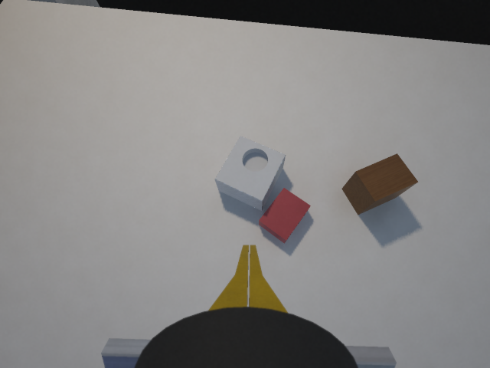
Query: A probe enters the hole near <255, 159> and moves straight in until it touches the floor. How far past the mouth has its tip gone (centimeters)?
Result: ~0.9 centimeters
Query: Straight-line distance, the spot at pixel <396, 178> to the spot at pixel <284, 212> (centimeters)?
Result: ~12.1 centimeters
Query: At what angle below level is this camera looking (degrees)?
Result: ~68°
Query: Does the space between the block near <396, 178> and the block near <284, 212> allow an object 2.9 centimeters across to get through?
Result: yes
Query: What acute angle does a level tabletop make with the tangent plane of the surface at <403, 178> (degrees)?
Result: ~0°
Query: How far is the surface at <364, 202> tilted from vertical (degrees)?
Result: ~0°
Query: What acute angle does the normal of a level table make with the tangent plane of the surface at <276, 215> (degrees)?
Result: ~90°
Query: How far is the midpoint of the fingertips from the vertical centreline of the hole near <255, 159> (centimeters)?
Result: ~12.1 centimeters
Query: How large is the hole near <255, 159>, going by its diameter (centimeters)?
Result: ~2.9 centimeters
